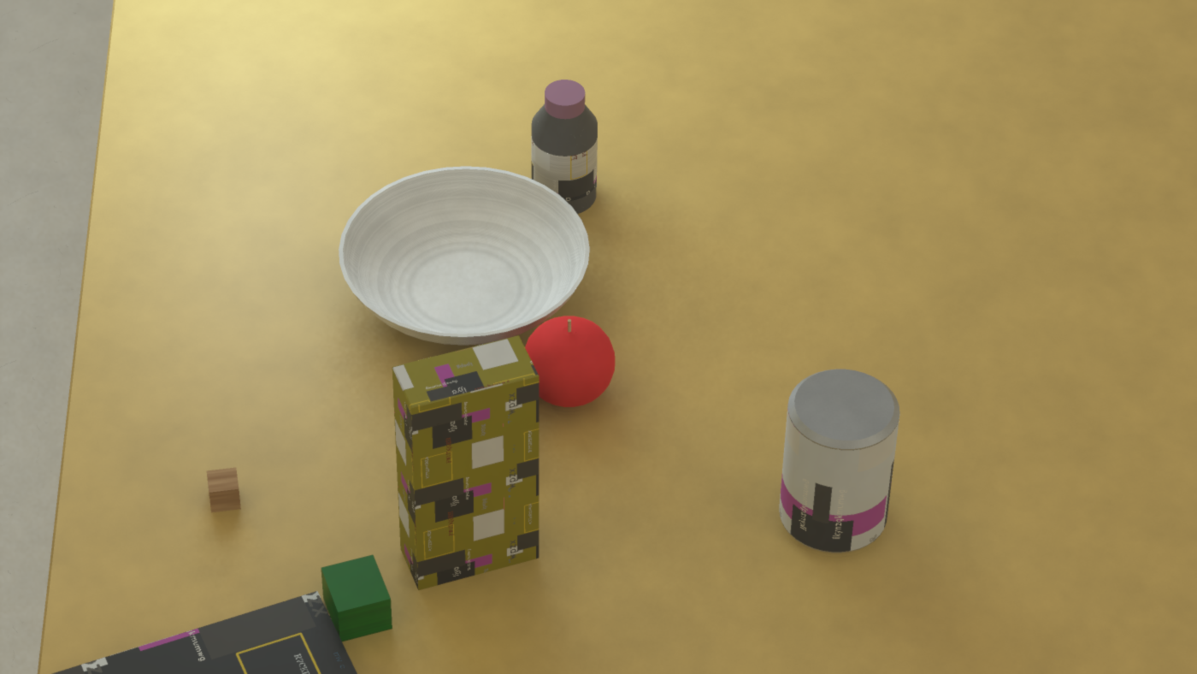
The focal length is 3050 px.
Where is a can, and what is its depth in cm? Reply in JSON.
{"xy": [838, 460], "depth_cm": 199.8}
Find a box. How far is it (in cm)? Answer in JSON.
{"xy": [468, 461], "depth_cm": 196.7}
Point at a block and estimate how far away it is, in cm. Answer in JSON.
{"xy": [223, 489], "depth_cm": 207.2}
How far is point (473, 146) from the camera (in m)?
2.360
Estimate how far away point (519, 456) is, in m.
1.981
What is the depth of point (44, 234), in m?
3.266
